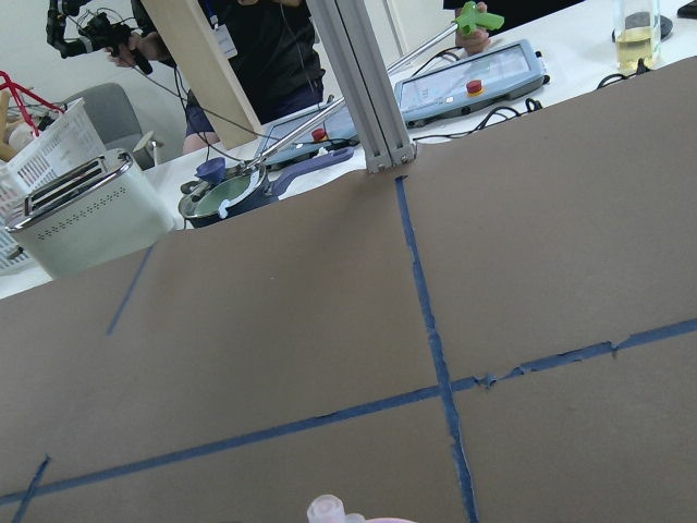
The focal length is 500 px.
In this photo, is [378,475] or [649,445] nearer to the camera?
[649,445]

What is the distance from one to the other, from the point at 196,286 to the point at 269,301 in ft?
0.454

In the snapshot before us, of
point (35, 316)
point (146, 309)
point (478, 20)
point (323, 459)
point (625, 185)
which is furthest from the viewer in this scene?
point (478, 20)

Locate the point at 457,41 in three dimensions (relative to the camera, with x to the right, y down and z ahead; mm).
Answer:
(251, -506, 1170)

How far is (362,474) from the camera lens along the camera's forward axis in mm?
361

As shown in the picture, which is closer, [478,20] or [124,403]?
[124,403]

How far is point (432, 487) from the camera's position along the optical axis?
0.335 metres

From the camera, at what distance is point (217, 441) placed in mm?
434

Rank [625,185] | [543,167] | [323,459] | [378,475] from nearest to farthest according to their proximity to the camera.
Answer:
[378,475]
[323,459]
[625,185]
[543,167]

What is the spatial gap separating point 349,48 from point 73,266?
64.9cm

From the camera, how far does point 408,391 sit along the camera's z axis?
15.76 inches

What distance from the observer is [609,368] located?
35.3 centimetres

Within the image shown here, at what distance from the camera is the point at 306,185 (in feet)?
2.747

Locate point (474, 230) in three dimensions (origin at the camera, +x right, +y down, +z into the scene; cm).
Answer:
(13.0, -3.1, 52.6)

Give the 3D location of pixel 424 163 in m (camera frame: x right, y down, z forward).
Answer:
(0.099, -0.128, 0.670)

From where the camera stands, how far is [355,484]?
357mm

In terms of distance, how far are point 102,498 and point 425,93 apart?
2.982 ft

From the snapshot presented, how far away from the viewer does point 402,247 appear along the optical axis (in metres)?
0.548

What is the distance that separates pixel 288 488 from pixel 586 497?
20.4cm

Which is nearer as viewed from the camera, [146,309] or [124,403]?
[124,403]

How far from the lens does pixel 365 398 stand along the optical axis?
0.412 metres

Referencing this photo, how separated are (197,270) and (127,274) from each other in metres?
0.143

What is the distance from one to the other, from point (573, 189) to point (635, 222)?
8.3 cm
